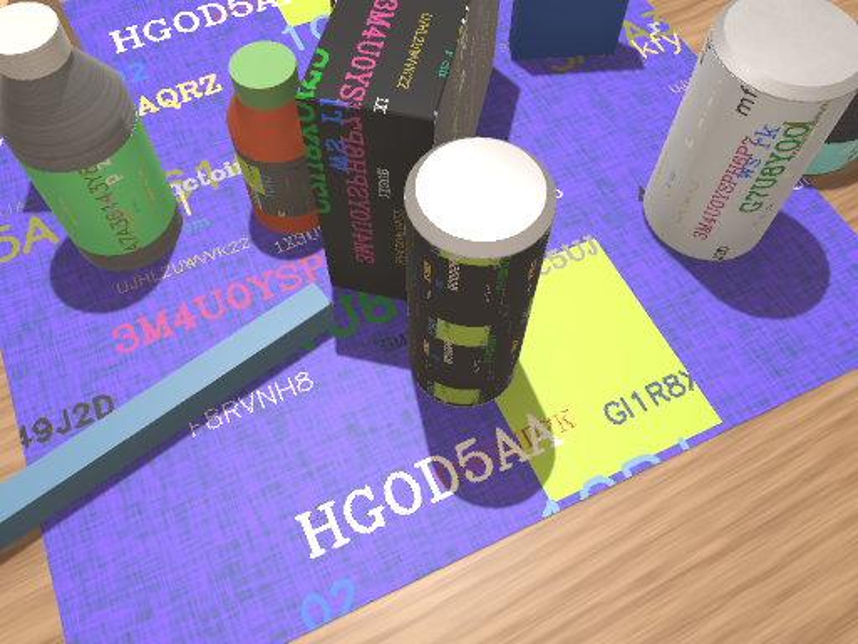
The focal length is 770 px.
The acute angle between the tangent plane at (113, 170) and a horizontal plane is 90°.
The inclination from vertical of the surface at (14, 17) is 90°.
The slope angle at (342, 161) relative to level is 90°.
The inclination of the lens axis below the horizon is 61°.
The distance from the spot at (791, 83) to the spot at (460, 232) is 15.8 centimeters.
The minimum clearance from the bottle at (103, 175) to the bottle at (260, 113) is 3.8 centimeters.
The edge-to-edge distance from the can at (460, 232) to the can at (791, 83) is 10.2 centimeters.
